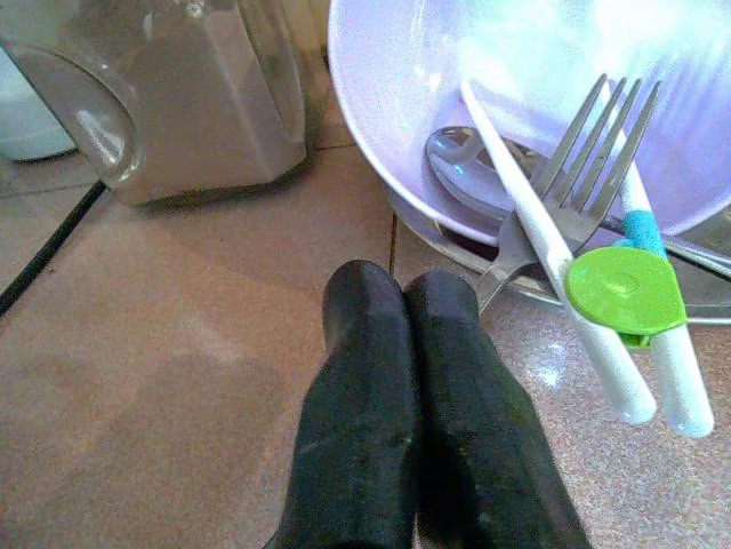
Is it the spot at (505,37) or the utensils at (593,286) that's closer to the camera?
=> The utensils at (593,286) is closer to the camera.
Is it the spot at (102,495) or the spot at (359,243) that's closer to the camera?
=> The spot at (102,495) is closer to the camera.
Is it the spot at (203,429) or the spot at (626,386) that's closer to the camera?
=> The spot at (626,386) is closer to the camera.
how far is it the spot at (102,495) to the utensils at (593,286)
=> Around 0.158 meters.
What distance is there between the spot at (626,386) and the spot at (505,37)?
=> I get 0.147 meters.
